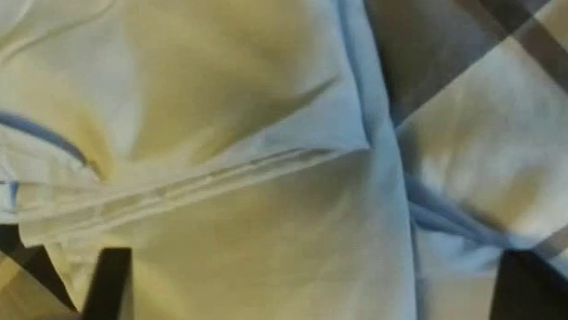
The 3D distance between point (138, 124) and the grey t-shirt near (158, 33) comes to four centimetres.
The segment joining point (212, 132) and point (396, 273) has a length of eight centimetres.
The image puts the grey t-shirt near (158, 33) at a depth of twenty-six centimetres.
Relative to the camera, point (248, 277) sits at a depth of twenty-six centimetres.
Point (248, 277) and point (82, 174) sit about eight centimetres from each other.
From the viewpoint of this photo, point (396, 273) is twenty-five centimetres away.
